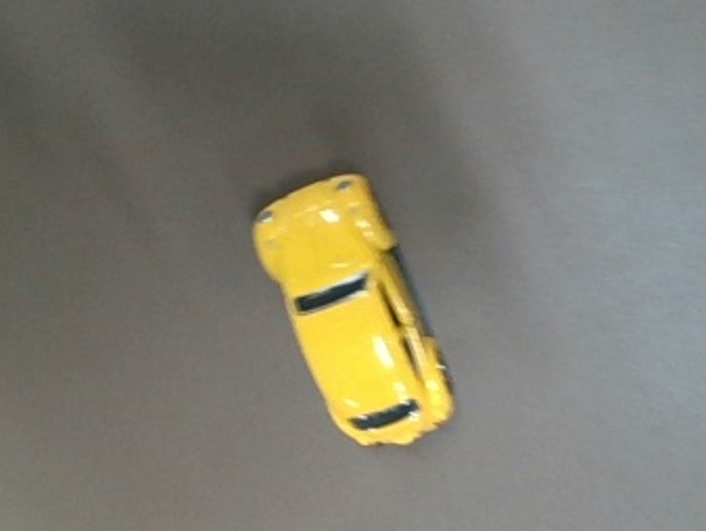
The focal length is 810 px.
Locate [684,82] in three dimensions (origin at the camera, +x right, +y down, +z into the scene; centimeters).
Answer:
(11.6, -6.4, 27.9)

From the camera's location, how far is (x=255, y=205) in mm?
315

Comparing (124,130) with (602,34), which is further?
(124,130)

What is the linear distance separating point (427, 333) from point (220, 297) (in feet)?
0.28

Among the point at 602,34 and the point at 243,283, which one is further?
the point at 243,283

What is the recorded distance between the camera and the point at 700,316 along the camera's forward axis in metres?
0.29

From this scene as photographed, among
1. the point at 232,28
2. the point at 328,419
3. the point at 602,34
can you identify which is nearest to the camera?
the point at 602,34

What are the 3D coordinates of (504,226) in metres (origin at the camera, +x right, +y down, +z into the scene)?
(0.057, -0.014, 0.301)

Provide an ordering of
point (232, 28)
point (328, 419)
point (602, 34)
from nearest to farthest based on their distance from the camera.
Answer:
point (602, 34) < point (232, 28) < point (328, 419)

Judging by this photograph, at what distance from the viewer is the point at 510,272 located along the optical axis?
0.997ft

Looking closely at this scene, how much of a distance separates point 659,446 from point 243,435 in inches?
6.55

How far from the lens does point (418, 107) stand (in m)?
0.30

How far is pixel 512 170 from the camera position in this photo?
296 millimetres

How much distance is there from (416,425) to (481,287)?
58 mm

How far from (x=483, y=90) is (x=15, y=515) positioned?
0.899 feet

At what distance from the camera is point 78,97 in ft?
1.05

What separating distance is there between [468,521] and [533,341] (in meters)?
0.08

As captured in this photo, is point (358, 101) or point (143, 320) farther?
point (143, 320)

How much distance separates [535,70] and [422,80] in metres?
0.04

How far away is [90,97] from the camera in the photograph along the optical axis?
12.53 inches

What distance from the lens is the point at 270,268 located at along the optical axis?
0.29m

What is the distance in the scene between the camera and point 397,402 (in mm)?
284

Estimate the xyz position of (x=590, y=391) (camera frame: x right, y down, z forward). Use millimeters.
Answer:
(91, 49, 307)
